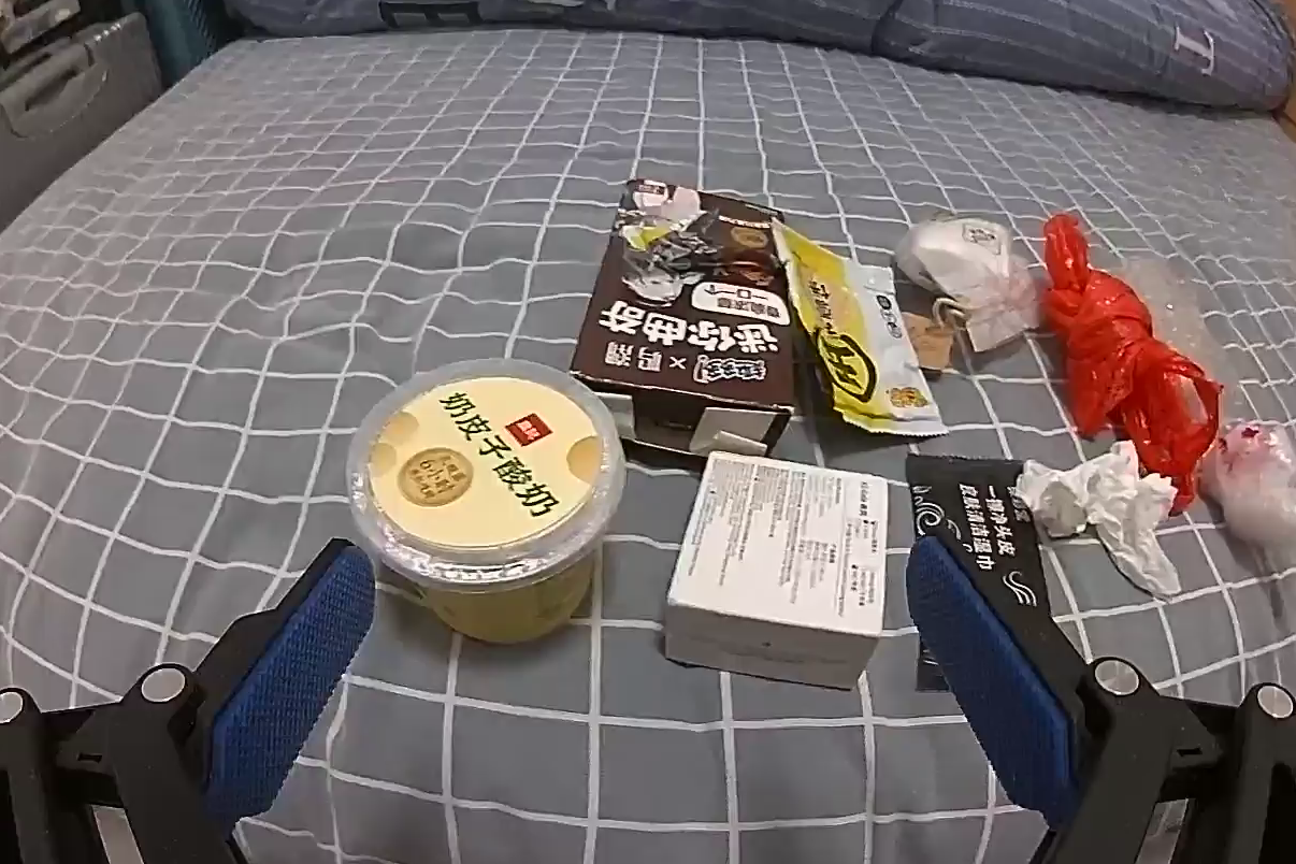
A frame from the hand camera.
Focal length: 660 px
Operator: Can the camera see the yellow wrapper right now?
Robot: Yes
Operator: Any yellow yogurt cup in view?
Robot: Yes
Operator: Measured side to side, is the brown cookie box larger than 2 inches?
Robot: Yes
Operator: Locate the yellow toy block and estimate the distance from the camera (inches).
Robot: Not visible
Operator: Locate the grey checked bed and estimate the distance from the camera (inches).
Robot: x=215, y=261, 15.6 inches
